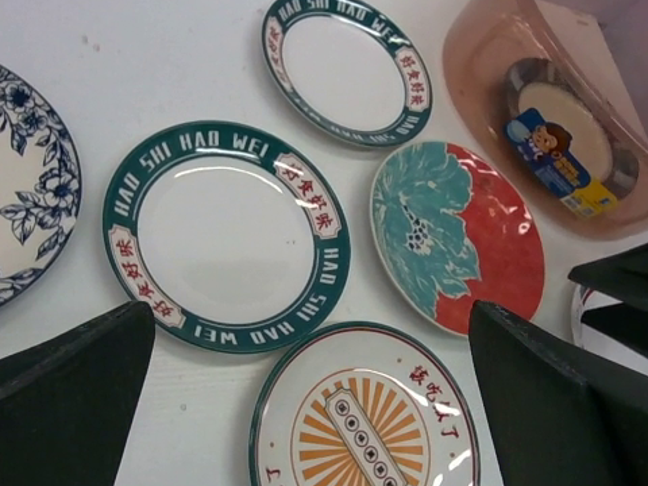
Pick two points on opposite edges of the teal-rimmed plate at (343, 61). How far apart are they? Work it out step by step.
True size ≈ 19.7 cm
Opposite edges: (267, 14), (427, 121)
Size in pixels = sqrt((427 - 267)^2 + (121 - 14)^2) = 192 px
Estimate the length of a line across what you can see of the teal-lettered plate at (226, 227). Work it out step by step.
True size ≈ 19.5 cm
Opposite edges: (137, 147), (316, 325)
Size in pixels = sqrt((316 - 137)^2 + (325 - 147)^2) = 252 px
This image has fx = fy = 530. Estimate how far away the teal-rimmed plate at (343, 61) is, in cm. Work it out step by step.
Depth = focal length * true size / size in pixels = 530 * 19.7 / 192 = 54.4 cm
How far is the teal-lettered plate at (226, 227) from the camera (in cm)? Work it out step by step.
Depth = focal length * true size / size in pixels = 530 * 19.5 / 252 = 41.0 cm
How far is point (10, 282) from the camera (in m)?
0.337
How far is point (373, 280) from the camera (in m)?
0.479
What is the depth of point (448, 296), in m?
0.497
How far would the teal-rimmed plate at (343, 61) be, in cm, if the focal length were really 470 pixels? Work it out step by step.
Depth = focal length * true size / size in pixels = 470 * 19.7 / 192 = 48.2 cm
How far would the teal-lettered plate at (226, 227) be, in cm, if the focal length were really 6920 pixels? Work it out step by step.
Depth = focal length * true size / size in pixels = 6920 * 19.5 / 252 = 535.5 cm
